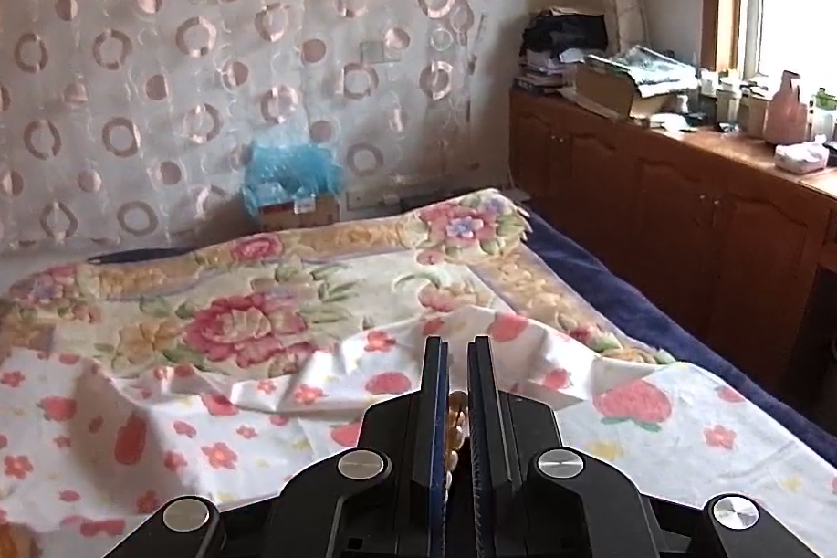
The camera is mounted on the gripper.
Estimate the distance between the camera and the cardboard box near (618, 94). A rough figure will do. about 184 cm
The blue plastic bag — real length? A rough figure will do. about 36 cm
